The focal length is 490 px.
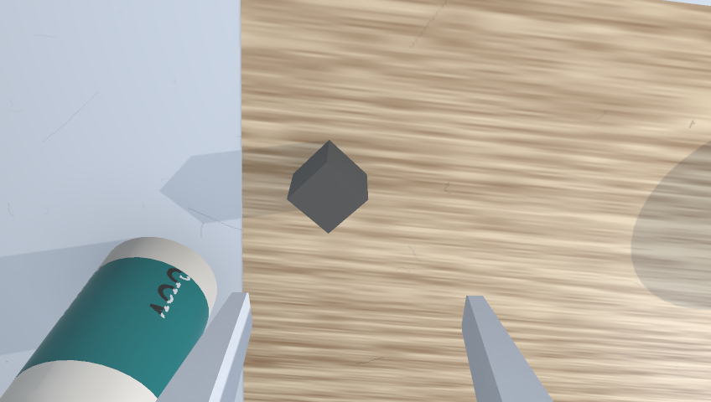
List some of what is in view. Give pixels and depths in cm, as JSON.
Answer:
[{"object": "bottle", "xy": [123, 328], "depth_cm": 16.4}, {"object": "cube", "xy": [329, 187], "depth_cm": 17.4}]

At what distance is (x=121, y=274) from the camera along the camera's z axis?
18.6cm

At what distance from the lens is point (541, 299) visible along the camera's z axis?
227 millimetres

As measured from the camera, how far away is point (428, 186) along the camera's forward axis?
197 millimetres

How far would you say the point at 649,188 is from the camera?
19.8 centimetres

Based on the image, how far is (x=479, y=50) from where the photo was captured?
0.171m

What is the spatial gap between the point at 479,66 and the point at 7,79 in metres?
0.170

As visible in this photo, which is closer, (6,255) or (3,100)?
(3,100)

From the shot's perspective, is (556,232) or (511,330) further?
(511,330)

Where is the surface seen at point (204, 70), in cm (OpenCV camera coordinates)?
(-5.4, -4.7, 17.4)

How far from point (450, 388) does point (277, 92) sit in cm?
17.8

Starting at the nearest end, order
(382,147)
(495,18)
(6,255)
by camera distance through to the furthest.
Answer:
1. (495,18)
2. (382,147)
3. (6,255)

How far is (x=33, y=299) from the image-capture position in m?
0.226

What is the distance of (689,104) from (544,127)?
53 millimetres

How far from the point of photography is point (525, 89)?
17.8 cm

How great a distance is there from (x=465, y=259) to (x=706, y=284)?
113 millimetres

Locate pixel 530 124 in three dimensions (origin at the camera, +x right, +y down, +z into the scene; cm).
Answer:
(6.6, -2.9, 18.4)

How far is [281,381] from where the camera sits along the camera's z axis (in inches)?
9.97
